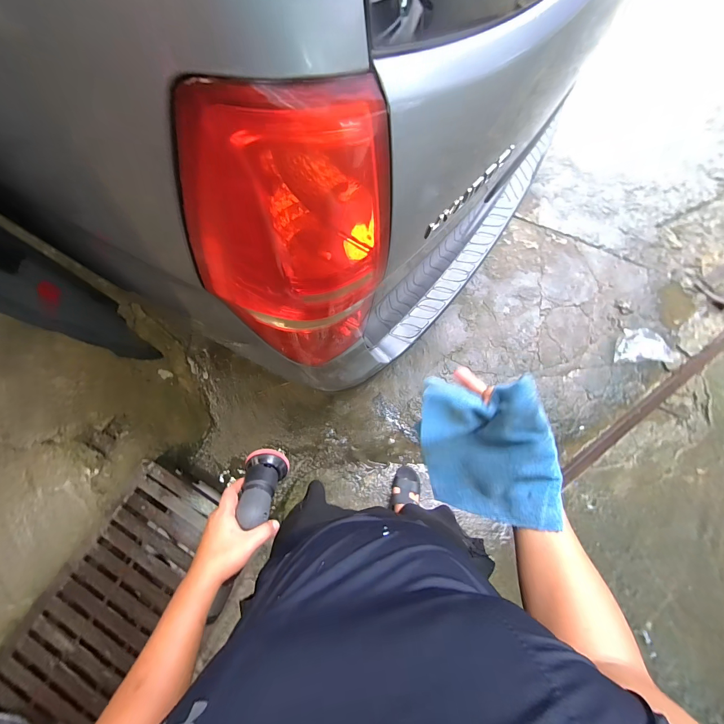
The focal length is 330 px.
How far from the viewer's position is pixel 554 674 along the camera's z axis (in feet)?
0.63

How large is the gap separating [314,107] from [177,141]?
3.65 inches

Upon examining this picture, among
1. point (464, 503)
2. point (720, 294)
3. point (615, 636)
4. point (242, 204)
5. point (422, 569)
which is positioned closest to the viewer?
point (242, 204)

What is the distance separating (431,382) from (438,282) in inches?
25.54

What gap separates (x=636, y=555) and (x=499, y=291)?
1.24m

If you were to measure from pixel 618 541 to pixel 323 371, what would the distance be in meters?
1.40

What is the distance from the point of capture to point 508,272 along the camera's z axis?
5.304 ft

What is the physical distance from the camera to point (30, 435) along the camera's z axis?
1.34 m

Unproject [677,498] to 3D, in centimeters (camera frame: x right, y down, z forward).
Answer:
(132.1, 57.0, 136.6)

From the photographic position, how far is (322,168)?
1.210ft

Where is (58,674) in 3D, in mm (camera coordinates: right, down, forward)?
(-1036, 1067, 1115)

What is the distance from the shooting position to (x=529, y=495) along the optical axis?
16.60 inches

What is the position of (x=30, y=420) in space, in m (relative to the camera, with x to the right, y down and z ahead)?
(-1.378, 0.243, 1.357)

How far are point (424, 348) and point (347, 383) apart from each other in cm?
63.6

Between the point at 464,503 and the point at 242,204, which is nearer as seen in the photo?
the point at 242,204

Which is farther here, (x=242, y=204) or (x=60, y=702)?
(x=60, y=702)

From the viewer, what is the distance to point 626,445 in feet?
4.62

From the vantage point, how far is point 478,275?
1623mm

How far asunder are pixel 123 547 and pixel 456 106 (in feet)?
5.51

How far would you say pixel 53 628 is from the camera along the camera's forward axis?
1.14 m

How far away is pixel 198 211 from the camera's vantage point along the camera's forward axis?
27.3cm

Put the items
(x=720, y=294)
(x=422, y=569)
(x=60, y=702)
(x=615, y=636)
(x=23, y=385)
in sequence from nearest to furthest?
(x=422, y=569) < (x=615, y=636) < (x=60, y=702) < (x=23, y=385) < (x=720, y=294)

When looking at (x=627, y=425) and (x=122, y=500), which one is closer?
(x=122, y=500)
